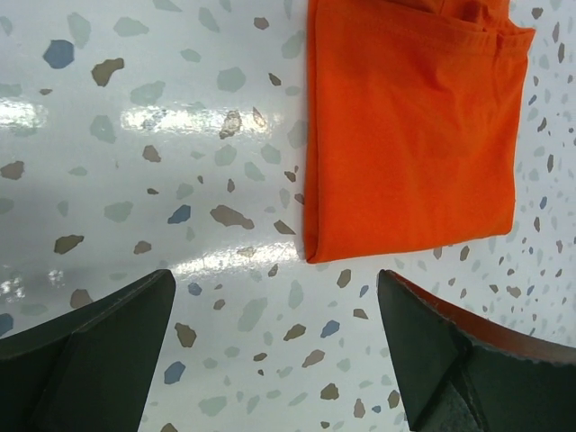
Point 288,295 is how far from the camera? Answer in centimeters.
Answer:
26
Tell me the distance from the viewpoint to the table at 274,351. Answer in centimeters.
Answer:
26
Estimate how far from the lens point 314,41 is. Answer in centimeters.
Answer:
24
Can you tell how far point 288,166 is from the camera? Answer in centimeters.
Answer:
25
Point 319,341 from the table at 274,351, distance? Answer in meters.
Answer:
0.04
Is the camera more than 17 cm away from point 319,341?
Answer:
Yep
